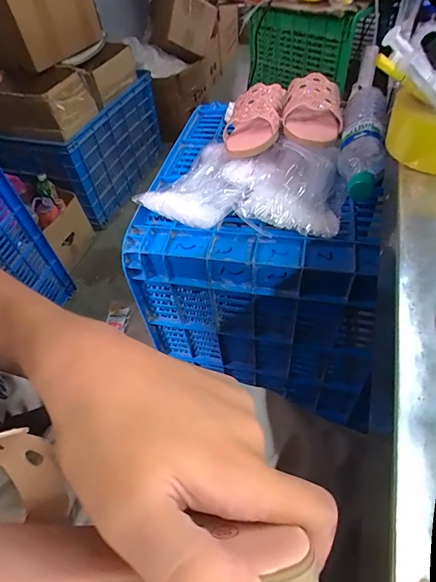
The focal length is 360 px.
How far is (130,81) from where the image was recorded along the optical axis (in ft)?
5.243

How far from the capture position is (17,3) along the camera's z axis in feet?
3.989

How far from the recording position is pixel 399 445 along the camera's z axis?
0.189 meters

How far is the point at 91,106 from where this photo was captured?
4.769 ft

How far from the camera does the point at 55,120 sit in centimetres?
128.2

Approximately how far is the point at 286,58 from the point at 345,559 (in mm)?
1463

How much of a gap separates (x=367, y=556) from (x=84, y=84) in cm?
166.5

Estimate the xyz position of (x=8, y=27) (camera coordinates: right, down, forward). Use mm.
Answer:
(-736, -925, 1258)

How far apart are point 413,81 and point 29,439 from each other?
39.9cm

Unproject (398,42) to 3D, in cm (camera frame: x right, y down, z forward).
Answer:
(15.4, -21.2, 30.2)

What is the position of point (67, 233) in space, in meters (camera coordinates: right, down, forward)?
(-0.598, -0.228, 1.421)

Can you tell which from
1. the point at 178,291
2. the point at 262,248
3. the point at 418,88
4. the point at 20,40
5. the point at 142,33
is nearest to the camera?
the point at 418,88

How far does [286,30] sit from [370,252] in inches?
42.41

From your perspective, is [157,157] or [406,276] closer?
[406,276]

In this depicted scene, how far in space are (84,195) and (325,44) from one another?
3.344ft

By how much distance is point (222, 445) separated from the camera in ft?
0.484

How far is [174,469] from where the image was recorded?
0.132m

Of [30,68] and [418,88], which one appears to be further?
[30,68]

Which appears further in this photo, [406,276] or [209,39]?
[209,39]

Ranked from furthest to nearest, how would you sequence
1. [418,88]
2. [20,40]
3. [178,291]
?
1. [20,40]
2. [178,291]
3. [418,88]

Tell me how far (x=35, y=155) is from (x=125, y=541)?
157.6 centimetres

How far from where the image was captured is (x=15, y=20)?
123.8cm

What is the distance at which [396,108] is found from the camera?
36.6 centimetres
